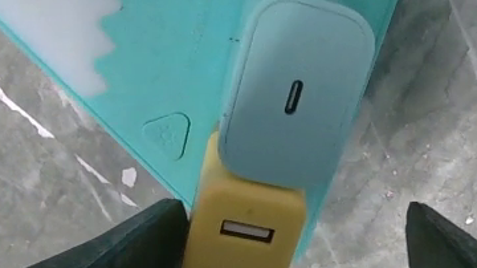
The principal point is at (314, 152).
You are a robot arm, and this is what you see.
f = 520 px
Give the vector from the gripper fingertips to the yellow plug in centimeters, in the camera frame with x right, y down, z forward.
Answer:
[-1.7, -0.2, -2.9]
